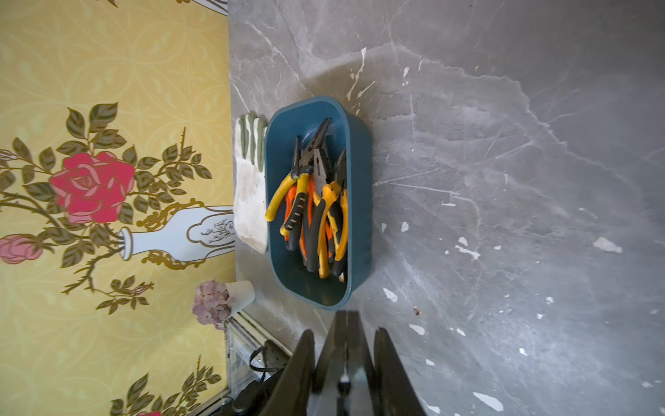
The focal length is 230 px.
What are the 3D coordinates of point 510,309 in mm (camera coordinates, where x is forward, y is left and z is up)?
(226, -165, -90)

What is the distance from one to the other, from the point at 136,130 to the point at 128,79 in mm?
89

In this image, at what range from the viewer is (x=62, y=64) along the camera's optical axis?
15.51 inches

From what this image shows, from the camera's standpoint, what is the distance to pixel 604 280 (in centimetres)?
18.5

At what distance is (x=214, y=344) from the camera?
0.650m

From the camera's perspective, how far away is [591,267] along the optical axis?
0.619 ft

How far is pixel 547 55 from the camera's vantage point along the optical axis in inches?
7.66

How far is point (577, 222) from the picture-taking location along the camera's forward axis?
0.629 ft

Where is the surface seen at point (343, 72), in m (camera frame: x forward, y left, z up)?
(0.325, -0.005, 0.177)

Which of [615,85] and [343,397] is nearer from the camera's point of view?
[343,397]

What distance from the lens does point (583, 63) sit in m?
0.182

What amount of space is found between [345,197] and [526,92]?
0.647 ft

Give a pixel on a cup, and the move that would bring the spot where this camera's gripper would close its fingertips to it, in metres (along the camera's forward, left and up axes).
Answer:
[240,296], offset (0.412, 0.215, -0.126)

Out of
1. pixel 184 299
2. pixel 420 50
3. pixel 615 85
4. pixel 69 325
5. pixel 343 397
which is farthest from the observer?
pixel 184 299

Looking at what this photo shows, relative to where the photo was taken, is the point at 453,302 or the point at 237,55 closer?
the point at 453,302

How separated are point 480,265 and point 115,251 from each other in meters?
0.641

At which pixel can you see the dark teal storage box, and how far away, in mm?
[362,215], 283 mm

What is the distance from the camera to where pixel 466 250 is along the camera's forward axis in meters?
0.246

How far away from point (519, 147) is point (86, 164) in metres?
0.662
